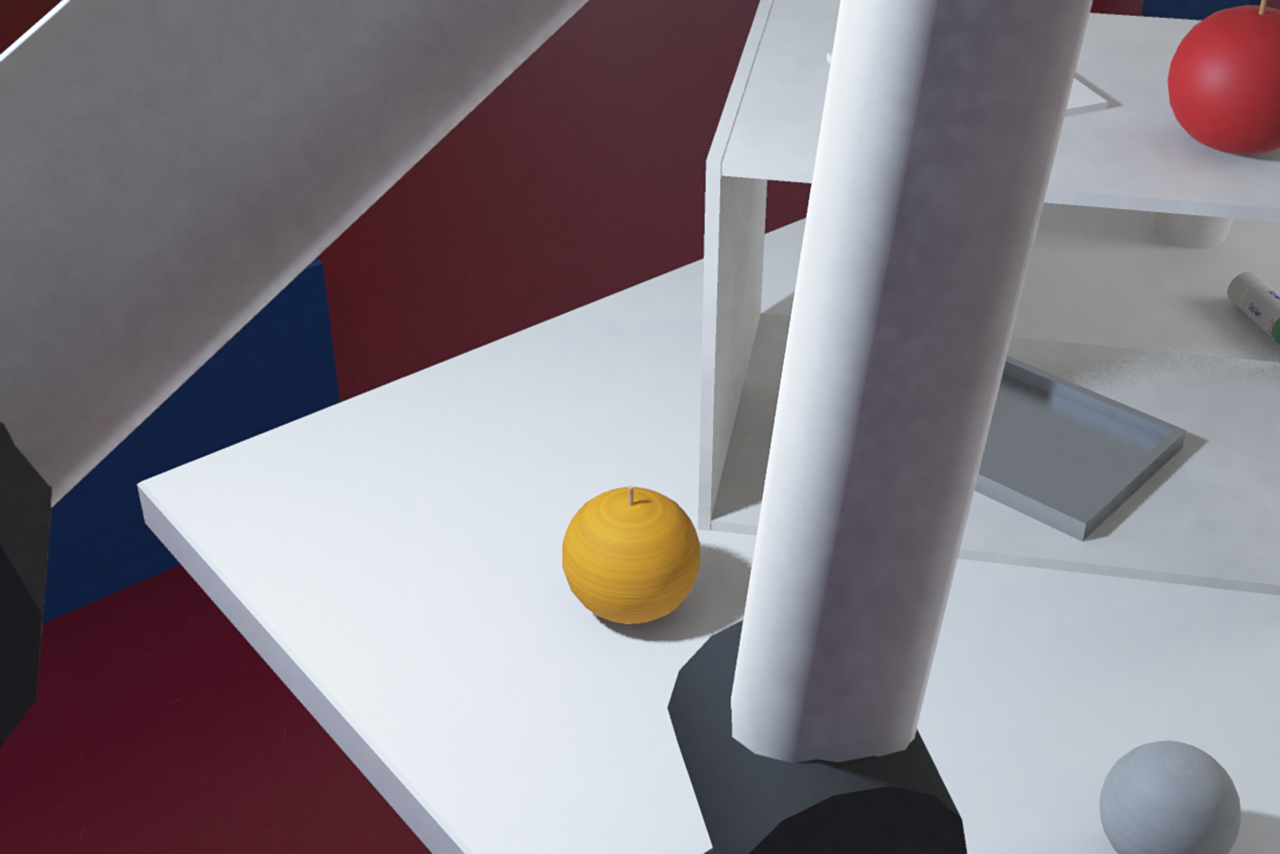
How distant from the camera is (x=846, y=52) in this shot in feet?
1.42

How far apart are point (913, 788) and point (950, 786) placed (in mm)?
210

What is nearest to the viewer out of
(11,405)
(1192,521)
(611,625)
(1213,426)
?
(11,405)

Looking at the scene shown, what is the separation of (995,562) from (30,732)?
1.51 m

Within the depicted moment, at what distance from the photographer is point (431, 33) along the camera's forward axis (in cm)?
29.3

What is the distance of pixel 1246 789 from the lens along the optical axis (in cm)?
73.8

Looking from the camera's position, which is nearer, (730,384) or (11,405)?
(11,405)

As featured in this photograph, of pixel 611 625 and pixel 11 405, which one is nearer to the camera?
pixel 11 405

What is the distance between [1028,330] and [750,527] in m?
0.26

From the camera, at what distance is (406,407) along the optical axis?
0.97m

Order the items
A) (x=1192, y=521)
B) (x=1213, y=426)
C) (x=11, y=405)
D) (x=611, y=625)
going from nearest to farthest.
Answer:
(x=11, y=405)
(x=611, y=625)
(x=1192, y=521)
(x=1213, y=426)

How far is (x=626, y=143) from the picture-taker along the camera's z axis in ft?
10.87

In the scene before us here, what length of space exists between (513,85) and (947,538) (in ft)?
10.27

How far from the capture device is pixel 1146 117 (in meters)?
0.80

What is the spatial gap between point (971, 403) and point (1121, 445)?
480 millimetres

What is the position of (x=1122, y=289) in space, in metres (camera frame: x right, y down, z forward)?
(0.299, -0.085, 1.075)

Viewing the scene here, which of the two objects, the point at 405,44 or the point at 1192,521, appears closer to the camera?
the point at 405,44

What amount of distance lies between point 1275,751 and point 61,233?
0.63 metres

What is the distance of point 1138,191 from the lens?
73.9 centimetres

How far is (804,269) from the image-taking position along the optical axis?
475 mm

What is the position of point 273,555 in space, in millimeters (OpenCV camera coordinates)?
(-183, 64, 866)

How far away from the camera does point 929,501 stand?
1.603 feet

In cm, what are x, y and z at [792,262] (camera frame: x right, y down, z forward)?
(9.7, -10.5, 110.3)
